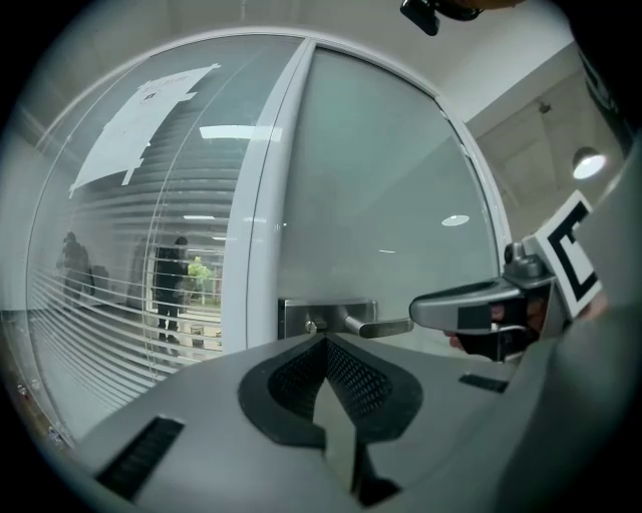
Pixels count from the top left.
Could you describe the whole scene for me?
A wide, round fisheye view looks over a grey gripper toward a pale door with a metal lever and a white frame. To the left is a glass panel with horizontal blinds and a sheet of paper taped to it, with dark figures showing in the glass. On the right there is a black-and-white marker, and a round lamp hangs from the ceiling.
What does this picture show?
It shows a fisheye view of a grey gripper in front of a white-framed door, next to a glass panel with blinds.
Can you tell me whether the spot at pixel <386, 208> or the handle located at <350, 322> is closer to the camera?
handle located at <350, 322>
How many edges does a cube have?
Twelve edges
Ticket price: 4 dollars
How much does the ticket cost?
The ticket costs 4 dollars.
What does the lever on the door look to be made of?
Silvery metal
